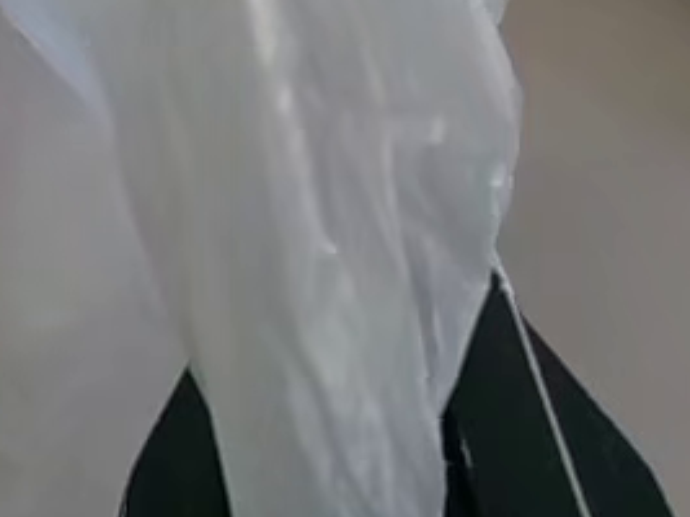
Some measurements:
The camera is separated from pixel <453, 448> by 6.7 cm.
In this image, the depth of pixel <228, 507> is roughly 6.5 cm.
In camera coordinates, pixel <386, 461> has a depth of 6.5 cm.
The estimated depth of pixel <492, 345> from the camera is 7.2 cm.
Measured from the camera, pixel <469, 350> is 7.1 cm away.
